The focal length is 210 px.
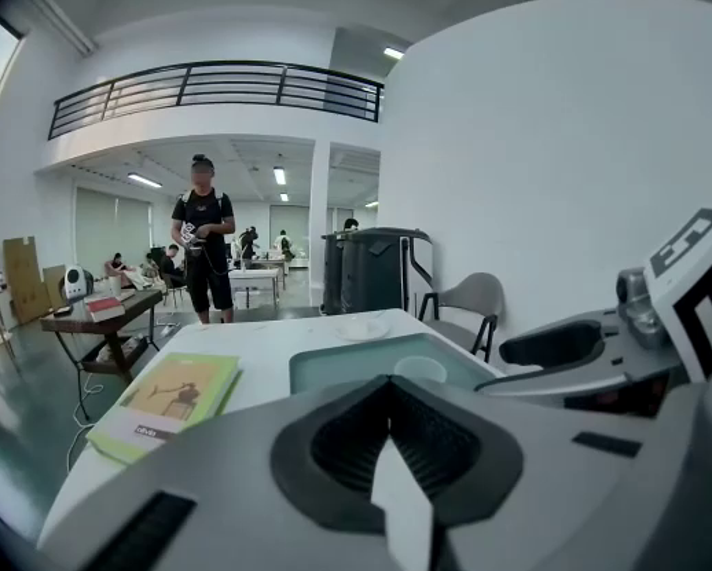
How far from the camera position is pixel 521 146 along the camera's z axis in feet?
2.850

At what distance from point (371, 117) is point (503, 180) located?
2.712m

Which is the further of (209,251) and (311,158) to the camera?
(311,158)

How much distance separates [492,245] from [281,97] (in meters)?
3.410

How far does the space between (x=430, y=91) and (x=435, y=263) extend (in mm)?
1841

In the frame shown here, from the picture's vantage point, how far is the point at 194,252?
144.6 centimetres

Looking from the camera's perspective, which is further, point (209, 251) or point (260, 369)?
point (209, 251)

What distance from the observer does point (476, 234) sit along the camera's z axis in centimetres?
130.3

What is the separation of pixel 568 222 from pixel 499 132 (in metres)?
0.796

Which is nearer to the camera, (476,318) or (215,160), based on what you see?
(476,318)

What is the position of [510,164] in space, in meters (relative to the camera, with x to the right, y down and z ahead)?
(0.969, -0.777, 0.969)

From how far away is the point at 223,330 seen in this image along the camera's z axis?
0.539m

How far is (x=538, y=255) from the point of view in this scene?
89.0 cm

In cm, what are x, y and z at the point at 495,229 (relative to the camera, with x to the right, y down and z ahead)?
(91.6, -37.1, 114.5)

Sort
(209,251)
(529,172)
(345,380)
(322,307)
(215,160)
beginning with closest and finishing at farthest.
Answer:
(345,380)
(529,172)
(209,251)
(322,307)
(215,160)

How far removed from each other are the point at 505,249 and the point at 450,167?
891 millimetres

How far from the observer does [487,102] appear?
3.314 ft

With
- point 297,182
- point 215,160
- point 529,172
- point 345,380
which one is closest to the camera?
point 345,380

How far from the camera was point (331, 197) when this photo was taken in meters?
5.000

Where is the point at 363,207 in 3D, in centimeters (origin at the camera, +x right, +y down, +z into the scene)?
(17.3, -211.1, 532.9)

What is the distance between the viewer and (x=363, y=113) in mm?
2665

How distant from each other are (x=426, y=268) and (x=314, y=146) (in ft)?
8.175

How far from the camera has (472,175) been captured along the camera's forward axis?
127.2cm
